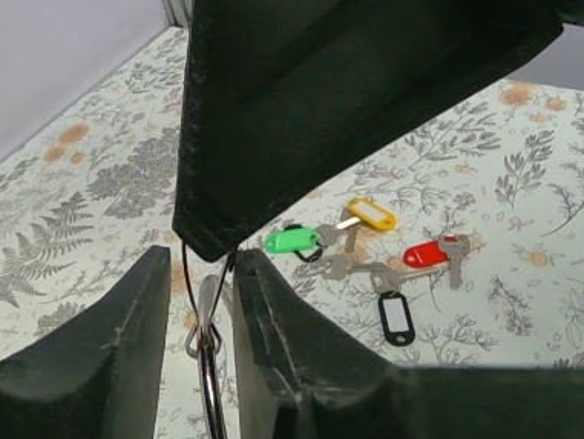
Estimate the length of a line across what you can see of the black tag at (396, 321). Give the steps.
Physical size ≈ 4.5 cm
Edge pixels: (388, 290), (402, 345)
Apparent size = √((402 − 388)² + (345 − 290)²) = 57 px
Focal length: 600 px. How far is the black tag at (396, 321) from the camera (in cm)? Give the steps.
Depth = focal length × physical size ÷ apparent size = 600 × 4.5 ÷ 57 = 47.4 cm
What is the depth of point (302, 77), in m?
0.113
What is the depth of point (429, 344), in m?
0.432
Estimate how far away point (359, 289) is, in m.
0.483
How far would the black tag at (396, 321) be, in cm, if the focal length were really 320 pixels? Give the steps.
Depth = focal length × physical size ÷ apparent size = 320 × 4.5 ÷ 57 = 25.3 cm
